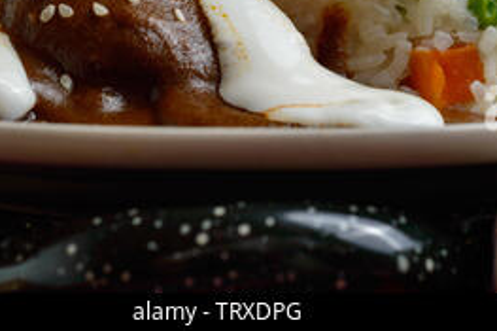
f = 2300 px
Input: Find the depth of the diced carrot seen at <446, 74>. Answer in centimetres.
Output: 46.8
Input: Which one is less deep in the scene, the spot at <467, 55> or the spot at <471, 171>?
Output: spot at <471, 171>
Input: For this image, determine the depth of the spot at <273, 48>. Answer in centimetres.
Output: 42.6
Input: What distance separates the spot at <150, 93> from the camera? Answer in centimetres.
Output: 42.3
Input: I'm wondering how far the spot at <273, 48> is from the diced carrot seen at <446, 74>. Answer in centimetres.
Output: 5.7
